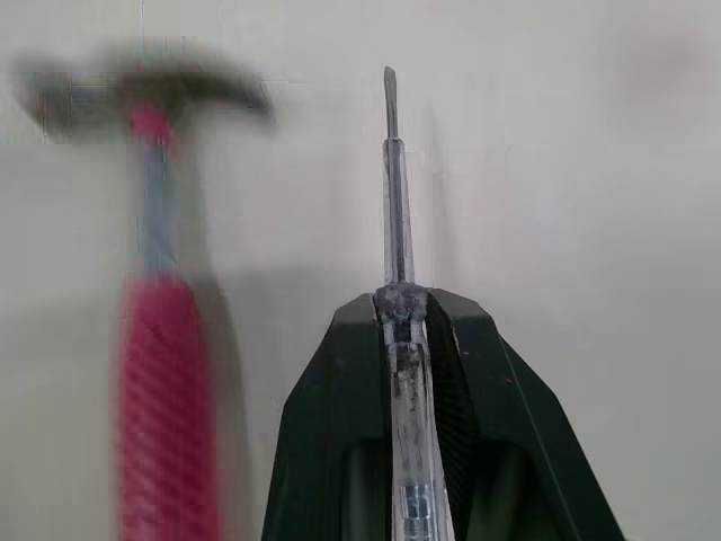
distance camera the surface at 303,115 From the viewpoint of this photo, the surface at 303,115 is 0.13 m away.
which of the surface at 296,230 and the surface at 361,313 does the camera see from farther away Depth comparison of the surface at 296,230 and the surface at 361,313: the farther is the surface at 296,230.
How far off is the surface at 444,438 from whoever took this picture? Relative to the camera, the surface at 444,438 sits at a depth of 0.08 m.
